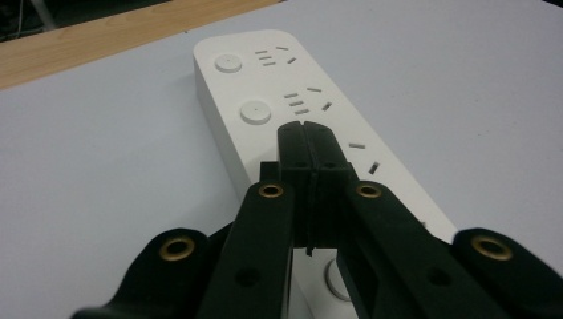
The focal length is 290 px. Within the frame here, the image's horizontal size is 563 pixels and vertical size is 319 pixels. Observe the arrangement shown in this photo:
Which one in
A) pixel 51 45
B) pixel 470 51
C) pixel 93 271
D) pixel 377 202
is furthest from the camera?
pixel 470 51

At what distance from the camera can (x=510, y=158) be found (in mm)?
185

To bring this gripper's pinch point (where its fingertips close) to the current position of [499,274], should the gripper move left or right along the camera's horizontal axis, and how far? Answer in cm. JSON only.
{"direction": "right", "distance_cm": 3.1}

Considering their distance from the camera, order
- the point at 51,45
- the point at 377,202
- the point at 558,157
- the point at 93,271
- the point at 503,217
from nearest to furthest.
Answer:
the point at 377,202
the point at 93,271
the point at 503,217
the point at 558,157
the point at 51,45

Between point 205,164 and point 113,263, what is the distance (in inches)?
2.52

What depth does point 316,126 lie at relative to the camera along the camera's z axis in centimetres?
11.0

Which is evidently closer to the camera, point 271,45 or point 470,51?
point 271,45

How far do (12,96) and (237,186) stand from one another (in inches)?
6.25

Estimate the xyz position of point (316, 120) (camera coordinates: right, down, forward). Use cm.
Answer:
(1.7, -1.9, 14.3)

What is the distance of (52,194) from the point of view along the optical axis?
5.59 inches

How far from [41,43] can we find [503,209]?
36.6 cm

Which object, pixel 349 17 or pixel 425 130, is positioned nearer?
pixel 425 130

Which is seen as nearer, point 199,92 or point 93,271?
point 93,271

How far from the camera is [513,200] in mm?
165

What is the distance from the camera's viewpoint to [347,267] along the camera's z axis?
0.076m

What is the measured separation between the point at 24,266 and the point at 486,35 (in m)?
0.398

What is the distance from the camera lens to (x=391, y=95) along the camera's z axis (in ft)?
0.711

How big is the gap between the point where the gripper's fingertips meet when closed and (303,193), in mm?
30

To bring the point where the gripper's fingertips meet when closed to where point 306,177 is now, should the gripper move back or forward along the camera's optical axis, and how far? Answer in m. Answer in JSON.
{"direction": "back", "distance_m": 0.030}

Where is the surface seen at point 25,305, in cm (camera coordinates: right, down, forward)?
(-10.0, 5.7, 11.3)

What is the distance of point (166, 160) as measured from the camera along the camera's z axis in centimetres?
16.0

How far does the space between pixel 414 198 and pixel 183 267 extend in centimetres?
9.8

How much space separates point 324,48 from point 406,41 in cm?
8.4

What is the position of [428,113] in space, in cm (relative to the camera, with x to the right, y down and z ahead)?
(10.5, -3.3, 20.6)

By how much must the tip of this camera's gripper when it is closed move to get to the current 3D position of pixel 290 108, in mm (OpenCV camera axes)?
(-6, -28, 35)

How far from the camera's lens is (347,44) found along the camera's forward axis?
0.843 ft

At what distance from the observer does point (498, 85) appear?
23.6 cm
